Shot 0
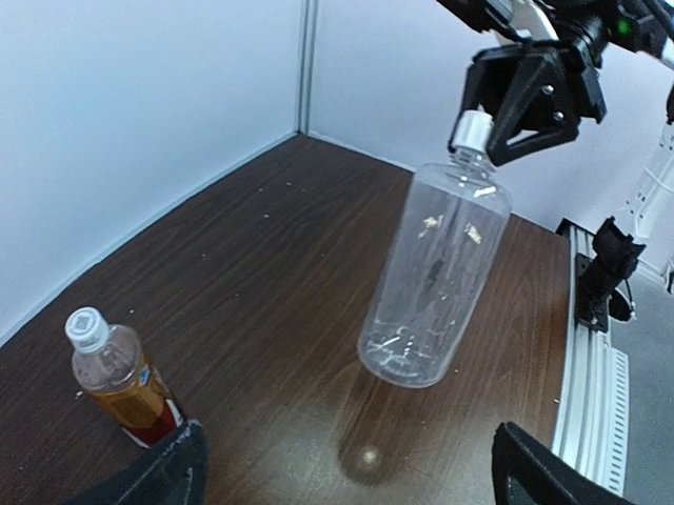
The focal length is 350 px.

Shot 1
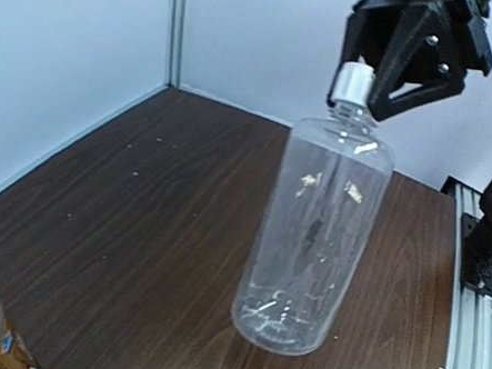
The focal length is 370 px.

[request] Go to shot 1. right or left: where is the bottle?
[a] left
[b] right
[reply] b
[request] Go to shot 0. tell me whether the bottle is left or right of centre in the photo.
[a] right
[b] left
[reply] a
